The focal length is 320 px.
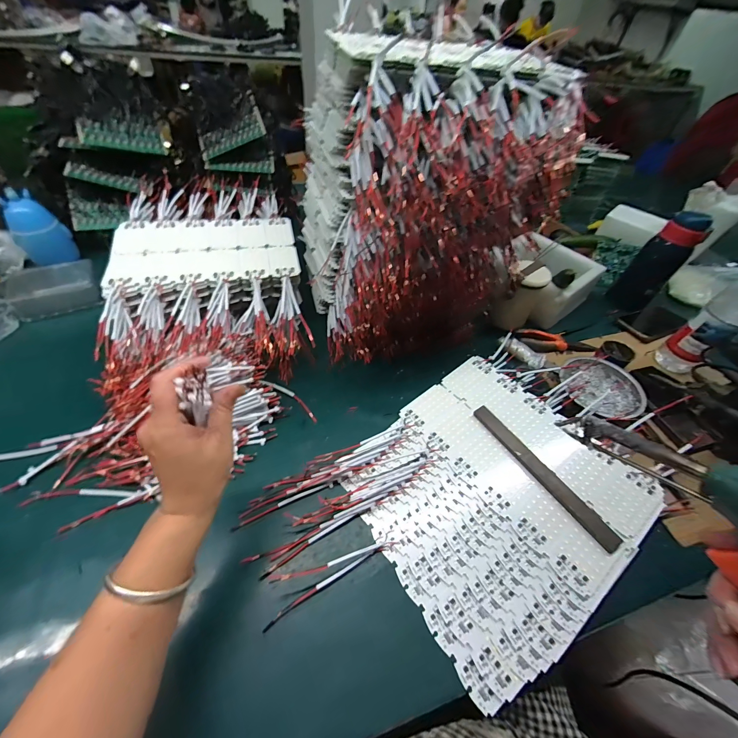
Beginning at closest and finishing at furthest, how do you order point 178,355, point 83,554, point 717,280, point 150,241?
1. point 83,554
2. point 178,355
3. point 150,241
4. point 717,280

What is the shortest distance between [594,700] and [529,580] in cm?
44.5

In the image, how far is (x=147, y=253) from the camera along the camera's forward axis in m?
0.554

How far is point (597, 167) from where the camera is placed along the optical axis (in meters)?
0.814

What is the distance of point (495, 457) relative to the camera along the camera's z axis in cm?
44.8

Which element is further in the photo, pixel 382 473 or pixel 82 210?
pixel 82 210

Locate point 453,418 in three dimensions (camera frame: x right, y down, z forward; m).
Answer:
(0.127, 0.075, 0.486)

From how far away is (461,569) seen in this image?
14.85 inches

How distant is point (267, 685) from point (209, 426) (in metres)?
0.263

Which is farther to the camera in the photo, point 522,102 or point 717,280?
point 717,280

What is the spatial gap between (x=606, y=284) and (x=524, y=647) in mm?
763

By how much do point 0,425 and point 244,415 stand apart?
0.336 m

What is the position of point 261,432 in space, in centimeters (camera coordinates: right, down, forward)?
(-16.0, 9.5, 48.2)

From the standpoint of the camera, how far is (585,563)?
0.363m

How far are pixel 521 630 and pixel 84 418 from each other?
2.028 feet

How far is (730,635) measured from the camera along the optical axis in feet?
0.692

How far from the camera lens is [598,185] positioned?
86.5cm

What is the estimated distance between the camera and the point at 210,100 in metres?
0.665

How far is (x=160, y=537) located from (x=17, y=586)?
9.93 inches

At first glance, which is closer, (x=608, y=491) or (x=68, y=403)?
(x=608, y=491)

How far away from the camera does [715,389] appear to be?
1.816ft

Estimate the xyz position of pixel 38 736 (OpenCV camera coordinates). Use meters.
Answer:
(-0.203, 0.226, 0.199)

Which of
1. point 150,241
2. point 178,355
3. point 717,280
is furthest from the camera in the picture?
point 717,280
